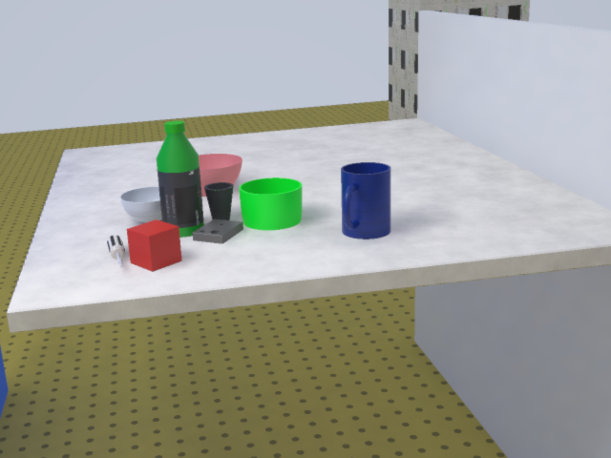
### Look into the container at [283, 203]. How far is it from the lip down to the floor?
0.054 m

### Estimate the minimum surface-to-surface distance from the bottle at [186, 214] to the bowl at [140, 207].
0.013 m

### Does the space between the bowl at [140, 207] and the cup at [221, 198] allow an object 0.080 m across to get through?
No

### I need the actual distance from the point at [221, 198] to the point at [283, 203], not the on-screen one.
0.106 m

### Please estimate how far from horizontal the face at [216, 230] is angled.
2 deg

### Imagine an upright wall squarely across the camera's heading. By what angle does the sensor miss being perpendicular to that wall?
71 deg

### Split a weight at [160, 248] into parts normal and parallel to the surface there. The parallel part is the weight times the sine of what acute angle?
90 deg

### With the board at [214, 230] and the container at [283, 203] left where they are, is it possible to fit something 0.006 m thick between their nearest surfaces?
Yes

